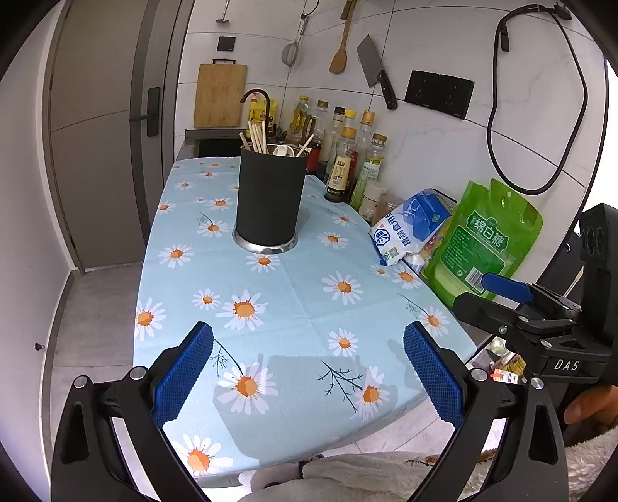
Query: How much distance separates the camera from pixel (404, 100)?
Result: Approximately 45.0cm.
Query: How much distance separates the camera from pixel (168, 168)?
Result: Approximately 112.8cm.
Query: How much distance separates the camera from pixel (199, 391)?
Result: Approximately 19.7cm.
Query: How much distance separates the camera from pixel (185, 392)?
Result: Approximately 7.5cm.
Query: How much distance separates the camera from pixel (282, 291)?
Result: Approximately 33.7cm.
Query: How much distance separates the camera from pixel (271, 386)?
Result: Approximately 22.3cm.
